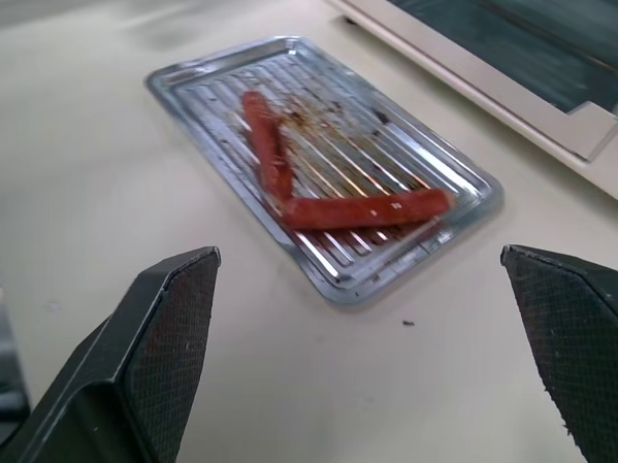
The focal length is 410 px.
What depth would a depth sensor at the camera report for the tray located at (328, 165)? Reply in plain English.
Maybe 275 millimeters.
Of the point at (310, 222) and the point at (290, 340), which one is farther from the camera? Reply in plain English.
I'd go with the point at (310, 222).
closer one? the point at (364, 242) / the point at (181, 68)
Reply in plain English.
It's the point at (364, 242).
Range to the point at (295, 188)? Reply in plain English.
Depth: 258 millimeters.
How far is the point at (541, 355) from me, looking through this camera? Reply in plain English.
87 millimeters or so.
